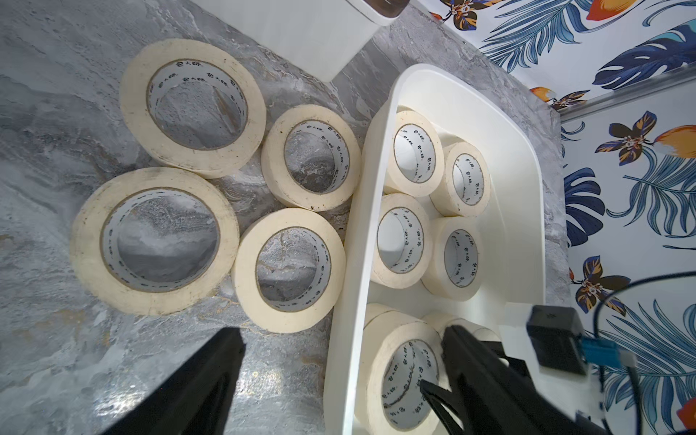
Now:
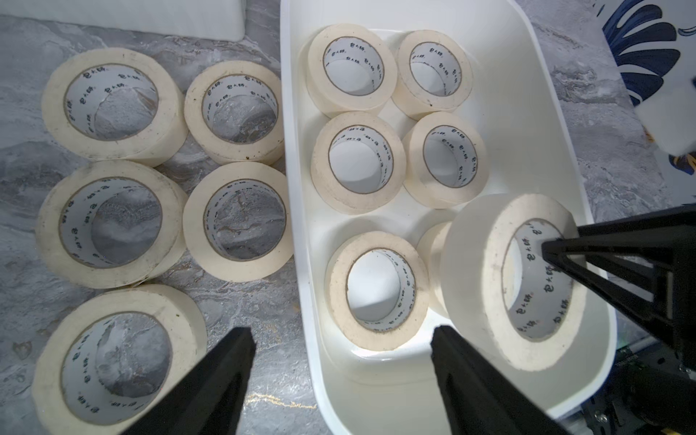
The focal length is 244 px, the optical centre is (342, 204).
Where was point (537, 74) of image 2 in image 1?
[536, 218]
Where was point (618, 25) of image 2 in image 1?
[571, 184]
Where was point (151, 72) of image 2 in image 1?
[247, 89]
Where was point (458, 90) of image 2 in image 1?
[478, 203]
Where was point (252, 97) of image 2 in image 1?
[320, 140]
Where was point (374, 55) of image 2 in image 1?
[430, 148]
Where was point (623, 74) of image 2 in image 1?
[566, 222]
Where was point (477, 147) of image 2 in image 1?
[480, 256]
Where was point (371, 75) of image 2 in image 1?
[418, 161]
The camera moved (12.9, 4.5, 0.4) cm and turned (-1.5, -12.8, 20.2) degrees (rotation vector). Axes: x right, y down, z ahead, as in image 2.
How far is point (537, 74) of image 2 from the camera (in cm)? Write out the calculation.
Match in image 1: (536, 218)
Lens distortion: small, but non-square pixels can throw off triangulation
Depth by eye ≈ 31.0 cm
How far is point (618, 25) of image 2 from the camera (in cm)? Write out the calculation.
Match in image 1: (571, 184)
Lens distortion: small, but non-square pixels can throw off triangulation
Depth by eye ≈ 52.1 cm
